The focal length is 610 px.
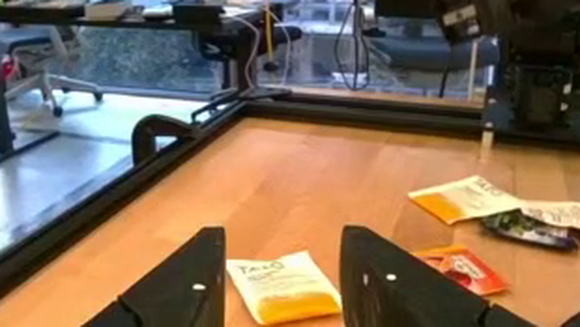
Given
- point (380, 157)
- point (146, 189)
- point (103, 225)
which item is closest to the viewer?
point (103, 225)

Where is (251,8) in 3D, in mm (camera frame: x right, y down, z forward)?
(-145, -572, 2214)

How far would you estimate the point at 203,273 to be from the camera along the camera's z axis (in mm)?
81

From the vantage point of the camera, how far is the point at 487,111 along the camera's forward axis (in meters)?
0.764

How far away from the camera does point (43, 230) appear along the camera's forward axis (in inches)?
18.88

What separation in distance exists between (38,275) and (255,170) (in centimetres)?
26.7

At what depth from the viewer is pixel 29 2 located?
2331 millimetres

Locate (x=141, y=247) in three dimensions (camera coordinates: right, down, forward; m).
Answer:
(-0.123, 0.069, 0.492)

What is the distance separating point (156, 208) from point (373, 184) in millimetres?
217

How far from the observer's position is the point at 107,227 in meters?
0.522

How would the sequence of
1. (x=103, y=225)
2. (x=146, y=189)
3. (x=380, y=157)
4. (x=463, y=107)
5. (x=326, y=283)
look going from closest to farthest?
(x=326, y=283) < (x=103, y=225) < (x=146, y=189) < (x=380, y=157) < (x=463, y=107)

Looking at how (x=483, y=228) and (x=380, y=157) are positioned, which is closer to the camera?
(x=483, y=228)

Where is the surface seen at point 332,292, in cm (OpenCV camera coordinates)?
(2.8, 9.0, 43.0)

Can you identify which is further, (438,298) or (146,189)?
(146,189)

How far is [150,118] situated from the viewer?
27.65 inches

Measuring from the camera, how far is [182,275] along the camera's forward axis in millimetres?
81

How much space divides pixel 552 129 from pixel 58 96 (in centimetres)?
381.2

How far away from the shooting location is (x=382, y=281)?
3.59 inches

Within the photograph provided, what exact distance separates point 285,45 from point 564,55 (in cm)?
191.7

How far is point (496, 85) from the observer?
0.835 meters

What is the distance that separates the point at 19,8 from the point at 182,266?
98.47 inches

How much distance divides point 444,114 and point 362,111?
10.4 centimetres
